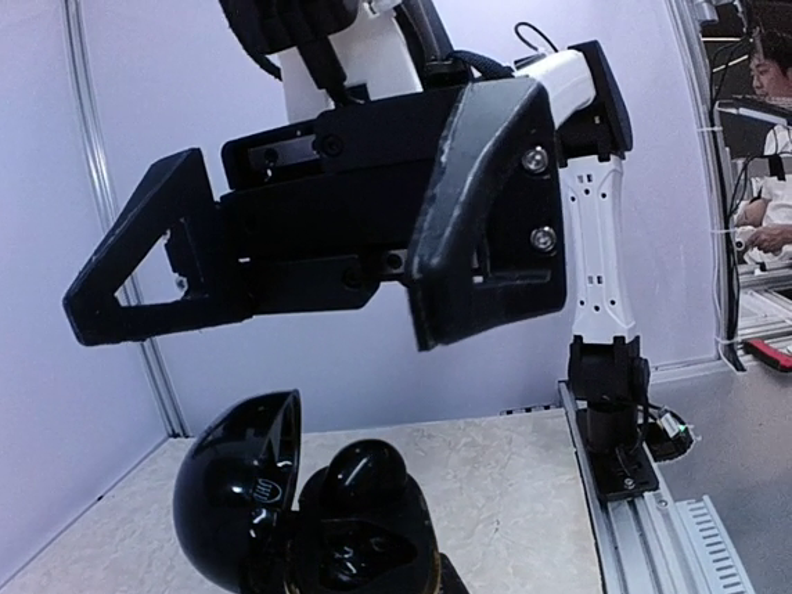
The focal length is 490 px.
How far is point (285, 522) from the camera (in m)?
0.078
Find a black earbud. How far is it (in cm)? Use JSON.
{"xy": [366, 478], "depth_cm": 8.6}
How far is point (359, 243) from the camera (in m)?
0.156
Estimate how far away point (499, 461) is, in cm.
57.5
